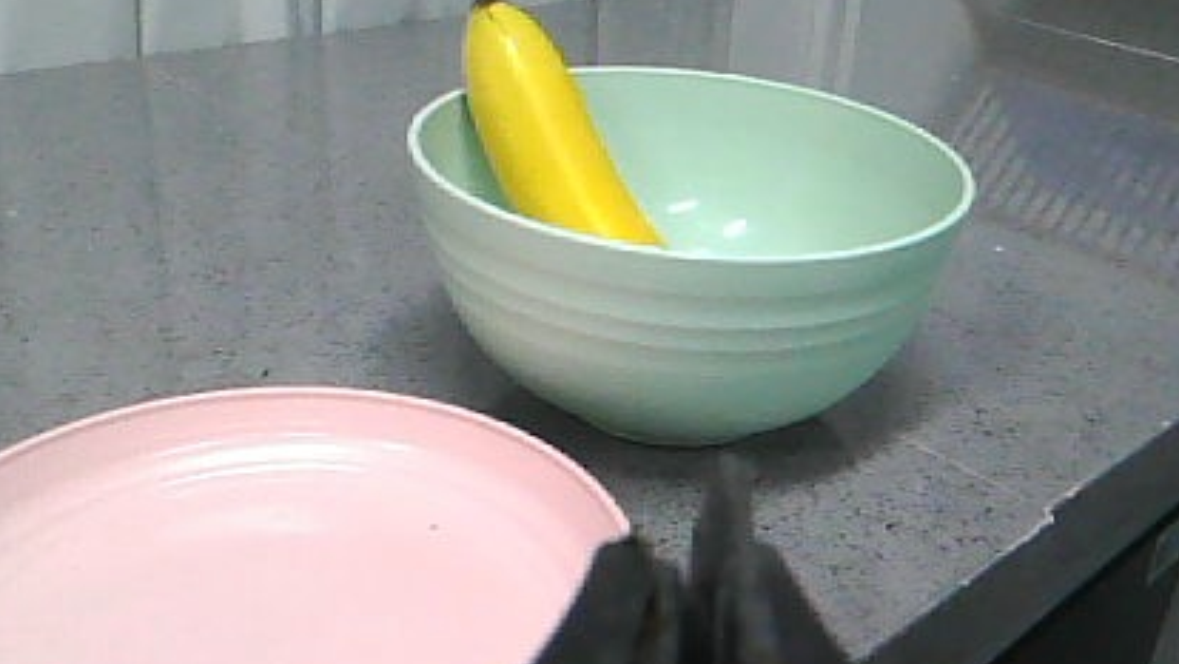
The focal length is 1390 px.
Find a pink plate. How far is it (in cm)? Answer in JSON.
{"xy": [160, 651], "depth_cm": 36.8}
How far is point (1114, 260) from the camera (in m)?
0.700
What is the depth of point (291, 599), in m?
0.393
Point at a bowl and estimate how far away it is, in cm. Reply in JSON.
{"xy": [804, 209], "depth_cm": 57.0}
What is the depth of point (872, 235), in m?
0.544
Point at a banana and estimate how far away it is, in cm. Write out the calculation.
Position in the image: (545, 146)
Endpoints: (494, 162), (587, 112)
Size in pixels = sqrt((587 - 494)**2 + (162 - 112)**2) = 106 px
Actual size ~ 3.9 cm
Distance from the camera = focal length * actual size / size in pixels = 1390 * 3.9 / 106 = 51.1 cm
